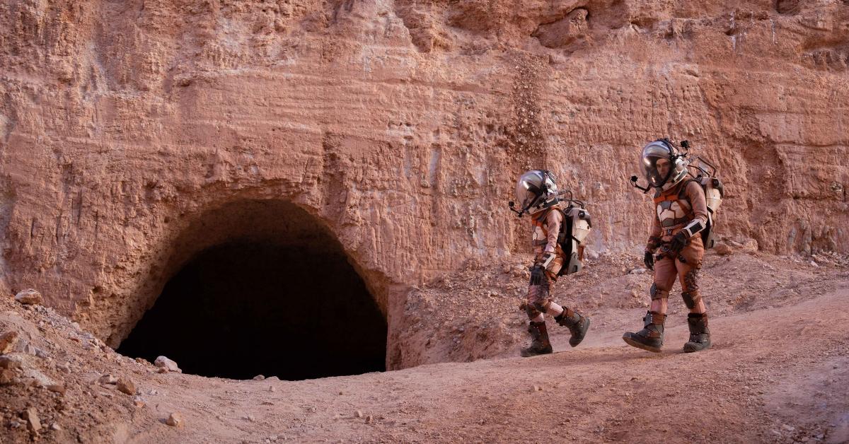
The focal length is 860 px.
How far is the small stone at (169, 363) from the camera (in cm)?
745.5
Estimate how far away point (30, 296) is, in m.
7.348
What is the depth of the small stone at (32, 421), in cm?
447.7
